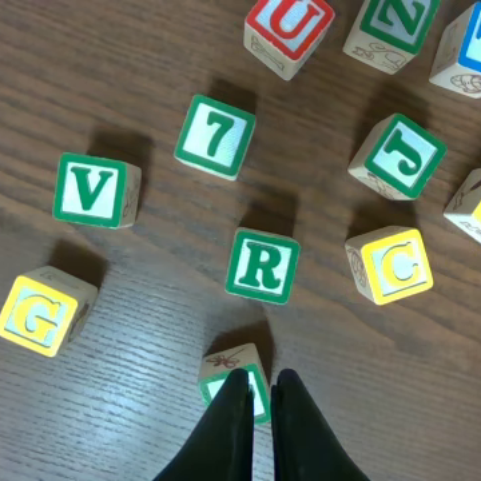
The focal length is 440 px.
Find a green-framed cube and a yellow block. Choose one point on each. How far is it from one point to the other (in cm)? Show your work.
Green-framed cube: pixel (215, 139), depth ~ 19.3 cm
Yellow block: pixel (393, 254), depth ~ 20.1 cm
Gap across the image ~ 9.6 cm
Depth gap = 20.1 - 19.3 = 0.8 cm
Straight-line distance = sqrt(gap across the image**2 + depth gap**2) = sqrt(9.6**2 + 0.8**2) = 9.6 cm
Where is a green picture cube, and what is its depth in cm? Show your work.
Position in the image: (96, 198)
Opposite edges: (56, 185), (138, 198)
Apparent size = sqrt((138 - 56)**2 + (198 - 185)**2) = 83 px
Physical size ~ 3.6 cm
Depth = focal length * physical size / apparent size = 440 * 3.6 / 83 = 19.1 cm
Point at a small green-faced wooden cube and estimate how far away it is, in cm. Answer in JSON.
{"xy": [238, 358], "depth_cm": 21.5}
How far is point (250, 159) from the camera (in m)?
0.224
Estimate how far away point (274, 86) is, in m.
0.222
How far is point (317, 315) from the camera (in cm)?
23.3
